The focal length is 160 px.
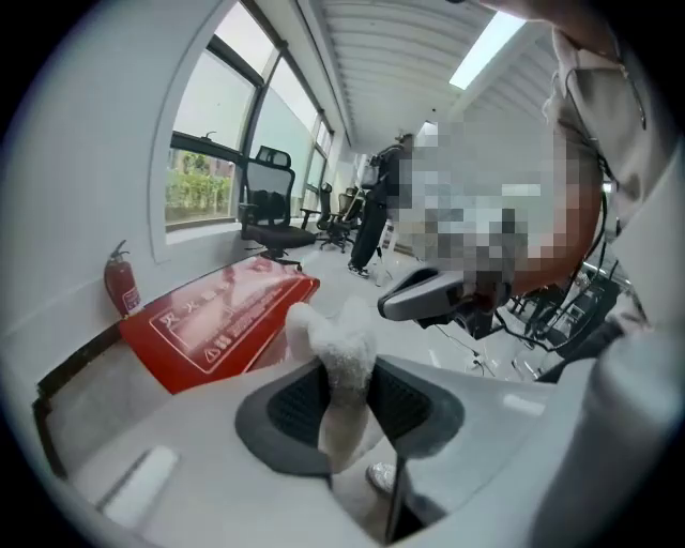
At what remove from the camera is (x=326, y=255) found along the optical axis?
8.012ft

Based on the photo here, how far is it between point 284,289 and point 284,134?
253.5 cm

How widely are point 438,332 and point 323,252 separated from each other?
1.96 m

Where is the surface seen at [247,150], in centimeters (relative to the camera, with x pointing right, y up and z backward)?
(-95.8, 124.1, -122.0)

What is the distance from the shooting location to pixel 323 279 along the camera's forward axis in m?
1.65

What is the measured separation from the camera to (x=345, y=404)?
86mm

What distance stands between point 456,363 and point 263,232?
1.60 m

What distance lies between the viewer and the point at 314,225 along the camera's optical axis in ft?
9.95

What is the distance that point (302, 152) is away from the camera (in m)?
2.36

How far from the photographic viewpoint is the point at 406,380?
0.06 meters

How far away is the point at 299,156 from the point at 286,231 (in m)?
2.03

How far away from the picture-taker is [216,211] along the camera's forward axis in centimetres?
125.2

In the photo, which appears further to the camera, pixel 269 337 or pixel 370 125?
pixel 370 125

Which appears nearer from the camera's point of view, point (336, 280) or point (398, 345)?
point (398, 345)

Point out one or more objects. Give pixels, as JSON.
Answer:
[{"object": "cloth", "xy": [344, 360]}, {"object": "box", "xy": [209, 320]}]

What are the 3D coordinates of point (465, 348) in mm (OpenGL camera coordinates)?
(972, -591, -1061)

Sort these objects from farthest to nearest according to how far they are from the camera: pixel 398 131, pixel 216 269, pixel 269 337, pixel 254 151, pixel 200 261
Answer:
pixel 398 131 → pixel 254 151 → pixel 216 269 → pixel 200 261 → pixel 269 337

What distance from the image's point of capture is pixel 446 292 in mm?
139
